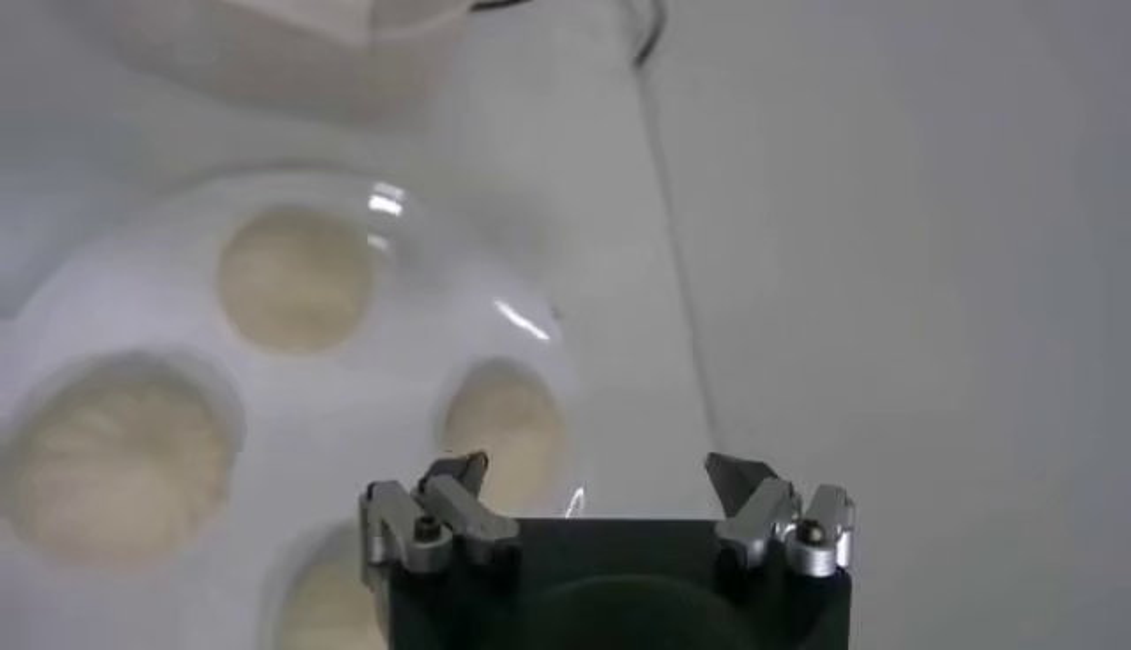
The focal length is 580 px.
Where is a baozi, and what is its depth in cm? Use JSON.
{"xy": [504, 419], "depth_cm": 38.0}
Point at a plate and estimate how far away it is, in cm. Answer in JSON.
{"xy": [409, 354], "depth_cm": 35.4}
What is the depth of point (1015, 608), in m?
0.36
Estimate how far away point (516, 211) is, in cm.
41.9
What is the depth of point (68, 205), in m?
0.28
